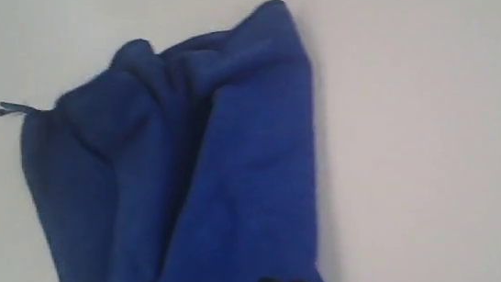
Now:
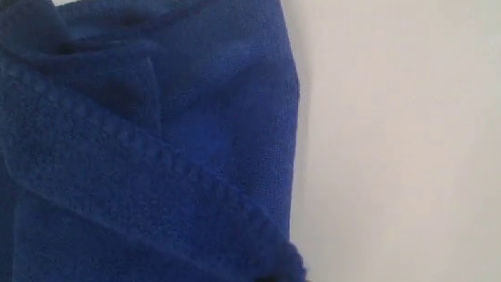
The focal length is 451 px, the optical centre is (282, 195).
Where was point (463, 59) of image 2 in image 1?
[447, 34]
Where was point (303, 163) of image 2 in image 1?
[337, 114]
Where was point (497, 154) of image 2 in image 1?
[483, 89]
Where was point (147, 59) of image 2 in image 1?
[233, 59]
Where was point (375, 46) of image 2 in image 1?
[382, 36]
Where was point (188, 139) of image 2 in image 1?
[258, 101]
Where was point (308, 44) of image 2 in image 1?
[336, 43]
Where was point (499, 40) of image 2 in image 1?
[472, 18]
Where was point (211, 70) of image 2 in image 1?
[271, 60]
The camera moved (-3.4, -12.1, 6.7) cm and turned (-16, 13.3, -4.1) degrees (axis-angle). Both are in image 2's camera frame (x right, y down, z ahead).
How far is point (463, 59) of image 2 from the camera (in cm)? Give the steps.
In image 1: (447, 34)
Lens distortion: small
Corrected for the turn = (447, 34) rotated by (16, -13.3, 4.1) degrees = (367, -102)
Disparity in y = -102 - 59 = -161 px
Pixels from centre = -102 - 195 = -297 px
Depth = (focal length * move down - pixels from centre * move ahead) / disparity = (451 * (-12.1) - (-297) * 6.7) / (-161) = (-5457.1 - (-1989.9)) / (-161) = -3467.2 / (-161) = 21.5 cm
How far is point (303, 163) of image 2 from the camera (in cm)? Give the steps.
In image 1: (337, 114)
Lens distortion: small
Corrected for the turn = (337, 114) rotated by (16, -13.3, 4.1) degrees = (242, -26)
Disparity in y = -26 - 163 = -189 px
Pixels from centre = -26 - 195 = -221 px
Depth = (focal length * move down - pixels from centre * move ahead) / disparity = (451 * (-12.1) - (-221) * 6.7) / (-189) = (-5457.1 - (-1480.7)) / (-189) = -3976.4 / (-189) = 21.0 cm
